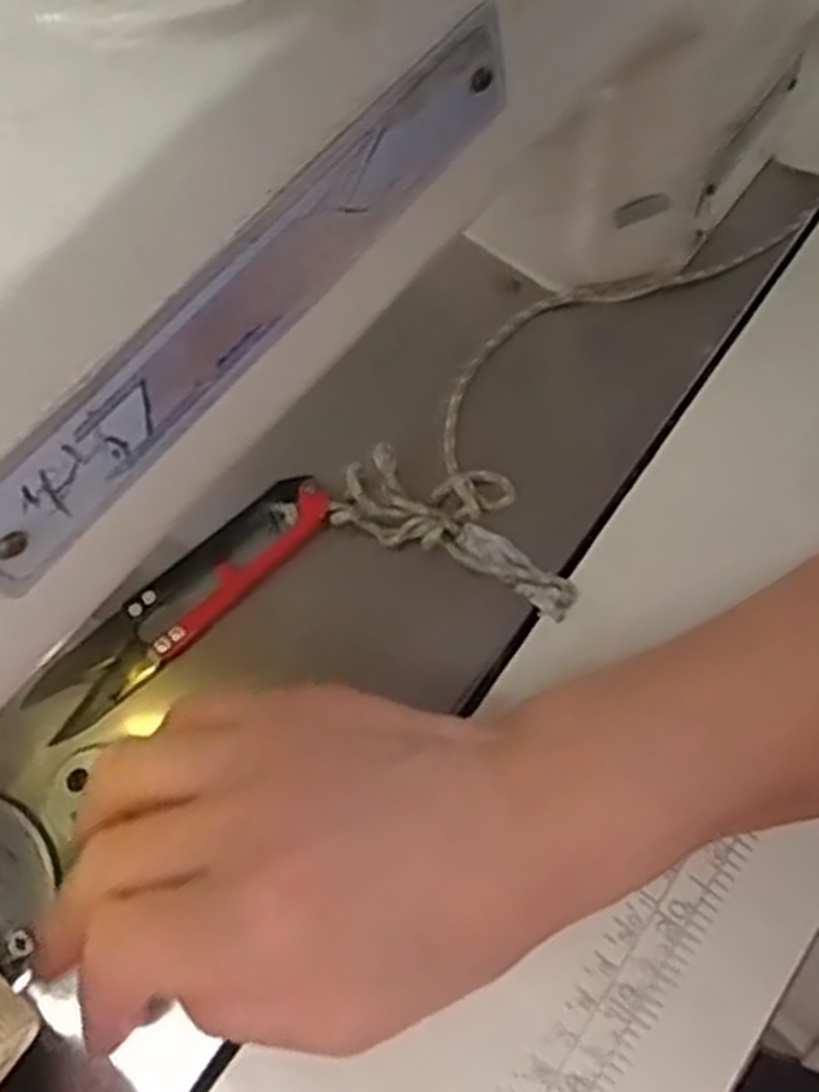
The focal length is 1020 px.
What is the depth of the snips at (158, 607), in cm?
31.2
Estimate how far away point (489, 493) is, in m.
0.33
